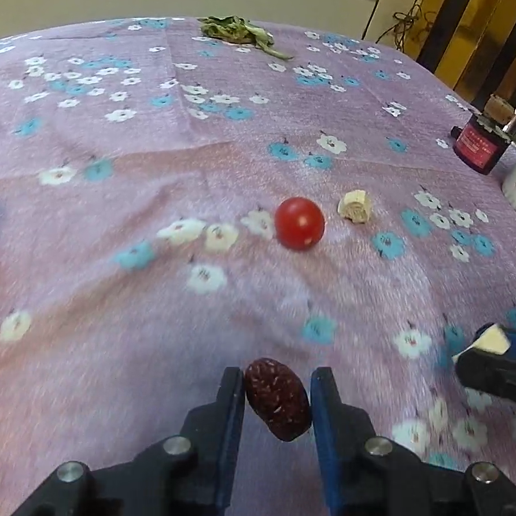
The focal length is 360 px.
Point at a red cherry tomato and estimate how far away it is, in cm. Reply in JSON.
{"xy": [298, 220], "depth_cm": 19.4}
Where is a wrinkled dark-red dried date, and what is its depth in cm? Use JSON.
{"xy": [276, 394], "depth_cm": 11.1}
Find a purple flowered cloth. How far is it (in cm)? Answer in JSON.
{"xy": [131, 157], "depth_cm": 21.8}
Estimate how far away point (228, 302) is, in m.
0.18
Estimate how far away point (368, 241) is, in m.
0.23
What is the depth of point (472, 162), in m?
0.35
